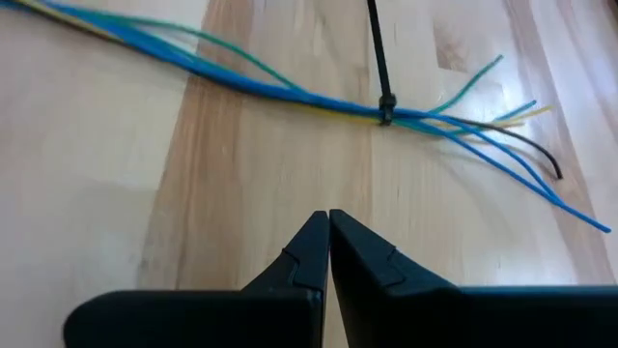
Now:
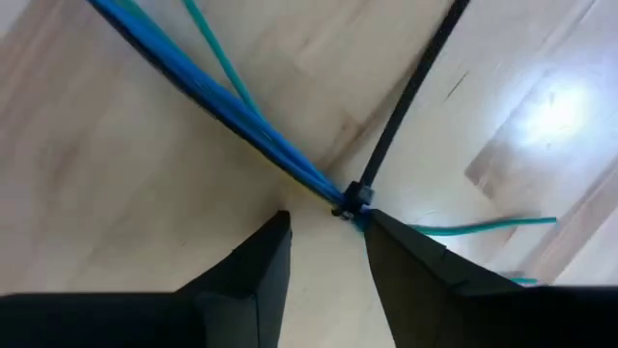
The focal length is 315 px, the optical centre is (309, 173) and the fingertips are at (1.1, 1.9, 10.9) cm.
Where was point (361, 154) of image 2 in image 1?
[373, 82]
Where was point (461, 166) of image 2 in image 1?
[434, 65]
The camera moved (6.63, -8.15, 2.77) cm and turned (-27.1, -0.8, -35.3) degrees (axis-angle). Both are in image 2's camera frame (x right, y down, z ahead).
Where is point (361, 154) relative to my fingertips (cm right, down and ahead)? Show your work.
Match in image 1: (373, 82)
Lens distortion: small
Corrected for the turn = (373, 82) rotated by (27.1, 0.8, 35.3) degrees = (498, -31)
Disparity in y = -31 - 154 = -185 px
Pixels from centre = -31 - 173 = -204 px
Depth = (focal length × move down - pixels from centre × move ahead) / disparity = (315 × (-8.15) - (-204) × 2.77) / (-185) = (-2567.25 - (-565.08)) / (-185) = -2002.17 / (-185) = 10.8 cm
Right of the camera = (x - centre x) × depth / focal length = (361 - 309) × 10.8 / 315 = 1.8 cm
Down from the camera = (y - centre y) × depth / focal length = (154 - 173) × 10.8 / 315 = -0.7 cm
From the fingertips = (right, down, depth) - fingertips = (1.8, -0.7, 10.8) - (1.1, 1.9, 10.9) = (0.7, -2.6, -0.1) cm
Is that point where the fingertips would close? no
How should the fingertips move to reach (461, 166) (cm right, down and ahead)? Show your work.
Match in image 1: (434, 65)
Lens distortion: small
Corrected for the turn = (434, 65) rotated by (27.1, 0.8, 35.3) degrees = (573, -3)
Disparity in y = -3 - 166 = -169 px
Pixels from centre = -3 - 173 = -176 px
Depth = (focal length × move down - pixels from centre × move ahead) / disparity = (315 × (-8.15) - (-176) × 2.77) / (-169) = (-2567.25 - (-487.52)) / (-169) = -2079.73 / (-169) = 12.3 cm
Right of the camera = (x - centre x) × depth / focal length = (461 - 309) × 12.3 / 315 = 5.9 cm
Down from the camera = (y - centre y) × depth / focal length = (166 - 173) × 12.3 / 315 = -0.3 cm
From the fingertips = (right, down, depth) - fingertips = (5.9, -0.3, 12.3) - (1.1, 1.9, 10.9) = (4.8, -2.2, 1.4) cm
Is that point where the fingertips would close? no
